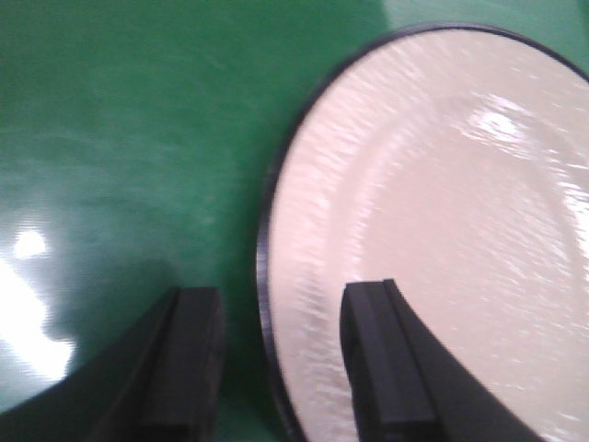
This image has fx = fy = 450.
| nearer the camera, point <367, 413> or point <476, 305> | Point <367, 413> |
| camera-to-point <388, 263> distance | 19 cm |
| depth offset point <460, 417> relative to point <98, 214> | -12 cm |
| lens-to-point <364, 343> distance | 8 cm |
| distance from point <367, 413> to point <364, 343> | 1 cm |
